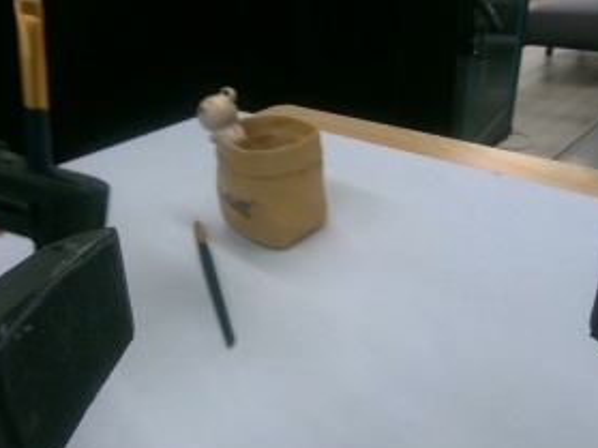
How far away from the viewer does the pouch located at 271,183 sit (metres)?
Close to 0.310m.
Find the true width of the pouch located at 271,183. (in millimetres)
About 75mm, judging by the image.
